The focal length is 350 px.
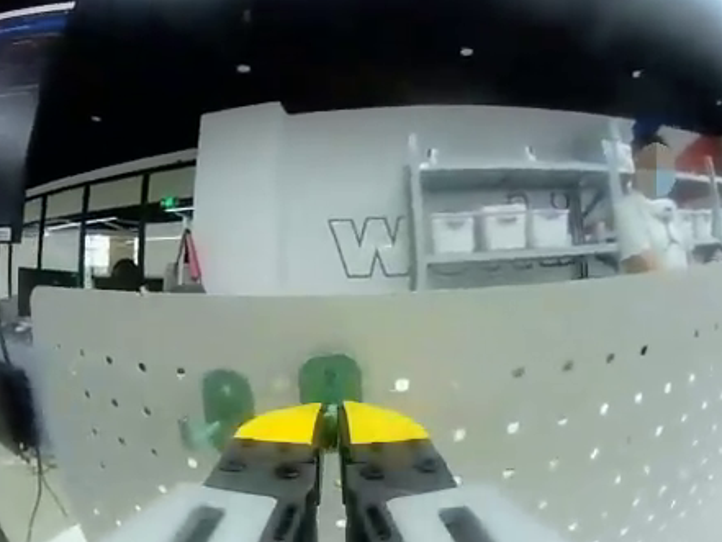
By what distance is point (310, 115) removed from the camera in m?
2.73

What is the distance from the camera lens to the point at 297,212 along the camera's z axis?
2.68 meters

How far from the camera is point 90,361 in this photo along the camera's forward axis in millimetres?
150

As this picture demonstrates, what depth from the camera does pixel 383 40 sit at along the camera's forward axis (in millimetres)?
2000

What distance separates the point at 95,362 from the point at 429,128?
2873mm

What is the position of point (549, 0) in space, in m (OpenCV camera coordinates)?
(1.310, -1.707, 1.493)

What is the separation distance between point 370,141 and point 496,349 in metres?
2.77

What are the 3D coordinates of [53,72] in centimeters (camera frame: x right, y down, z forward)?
(-241.2, -153.0, 155.7)

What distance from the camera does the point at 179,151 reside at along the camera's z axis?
3.17 m

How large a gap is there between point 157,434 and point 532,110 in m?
3.29

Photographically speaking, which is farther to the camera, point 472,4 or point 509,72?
point 509,72

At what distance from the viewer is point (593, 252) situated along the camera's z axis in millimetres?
2027

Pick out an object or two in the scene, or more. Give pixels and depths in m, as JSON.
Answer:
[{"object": "held green hook", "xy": [331, 377], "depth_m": 0.135}, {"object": "plate", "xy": [568, 411], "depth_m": 0.132}]

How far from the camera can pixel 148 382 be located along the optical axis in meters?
0.15

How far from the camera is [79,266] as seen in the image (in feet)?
10.70

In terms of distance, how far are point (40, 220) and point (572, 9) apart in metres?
6.40

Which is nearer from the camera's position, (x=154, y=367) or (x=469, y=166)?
(x=154, y=367)

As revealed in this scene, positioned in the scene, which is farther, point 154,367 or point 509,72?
point 509,72
